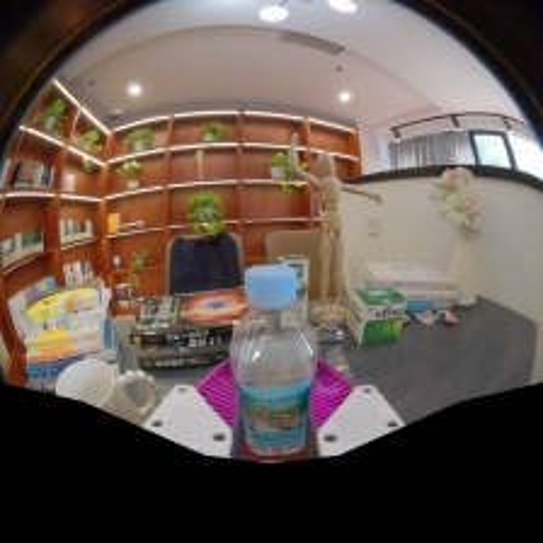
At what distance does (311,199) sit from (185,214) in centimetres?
140.0

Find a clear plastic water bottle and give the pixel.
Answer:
(272, 369)

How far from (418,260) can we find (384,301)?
56.8 cm

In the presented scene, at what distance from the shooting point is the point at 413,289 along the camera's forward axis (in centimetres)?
39.1

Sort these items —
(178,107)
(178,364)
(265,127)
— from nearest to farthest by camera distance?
(178,364) → (178,107) → (265,127)

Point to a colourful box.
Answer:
[61,323]

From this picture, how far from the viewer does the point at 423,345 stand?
27.5cm

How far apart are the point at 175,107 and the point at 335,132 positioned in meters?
2.038

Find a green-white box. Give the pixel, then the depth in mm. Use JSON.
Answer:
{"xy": [376, 313], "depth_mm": 298}

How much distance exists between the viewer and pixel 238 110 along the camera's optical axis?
1.812 meters

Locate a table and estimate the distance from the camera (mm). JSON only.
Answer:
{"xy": [425, 352], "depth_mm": 254}

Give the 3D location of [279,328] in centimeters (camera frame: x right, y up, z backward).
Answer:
(0.3, -2.9, -10.2)

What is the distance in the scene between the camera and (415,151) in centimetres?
209.8

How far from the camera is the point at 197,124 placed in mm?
1860

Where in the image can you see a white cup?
(93, 381)

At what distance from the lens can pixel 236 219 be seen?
219.9 cm

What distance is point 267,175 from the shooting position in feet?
7.364

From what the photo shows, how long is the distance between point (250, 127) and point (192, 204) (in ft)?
3.766

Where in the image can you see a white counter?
[498,255]

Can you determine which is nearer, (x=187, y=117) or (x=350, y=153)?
(x=187, y=117)

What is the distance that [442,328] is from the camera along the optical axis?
0.309 metres

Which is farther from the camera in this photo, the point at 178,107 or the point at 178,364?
the point at 178,107

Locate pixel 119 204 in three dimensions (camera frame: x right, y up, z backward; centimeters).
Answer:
(-171.0, 73.3, -181.6)
